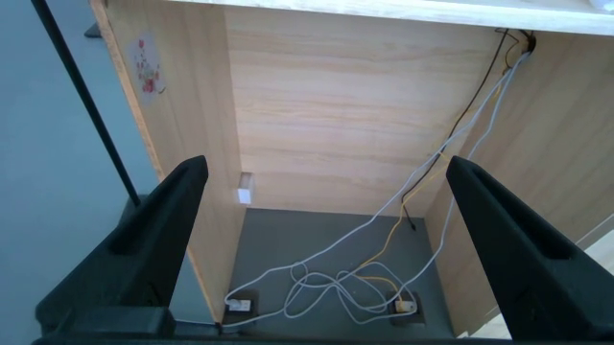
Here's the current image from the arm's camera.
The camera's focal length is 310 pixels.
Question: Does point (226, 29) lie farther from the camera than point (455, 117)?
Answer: no

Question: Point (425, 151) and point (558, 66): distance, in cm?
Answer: roughly 44.3 cm

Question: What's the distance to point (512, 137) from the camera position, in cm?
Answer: roughly 86.8 cm

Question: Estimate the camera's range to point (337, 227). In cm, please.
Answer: roughly 132.9 cm

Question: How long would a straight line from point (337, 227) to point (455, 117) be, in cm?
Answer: roughly 60.0 cm

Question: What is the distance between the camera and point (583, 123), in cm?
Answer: roughly 67.2 cm

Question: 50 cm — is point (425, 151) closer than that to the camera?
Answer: no

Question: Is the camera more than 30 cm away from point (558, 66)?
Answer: yes

